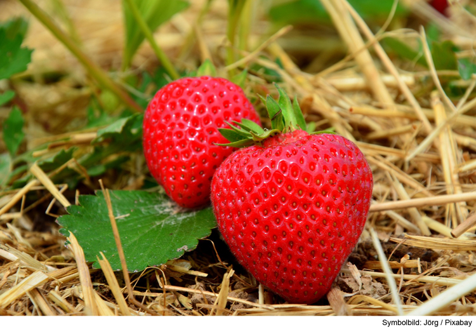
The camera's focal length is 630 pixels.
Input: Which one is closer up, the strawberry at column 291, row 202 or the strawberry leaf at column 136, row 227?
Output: the strawberry
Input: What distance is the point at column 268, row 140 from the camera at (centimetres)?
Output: approx. 14.0 cm
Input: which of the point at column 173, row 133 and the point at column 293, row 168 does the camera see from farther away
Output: the point at column 173, row 133
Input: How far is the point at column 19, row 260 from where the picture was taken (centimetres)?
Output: approx. 14.6 cm
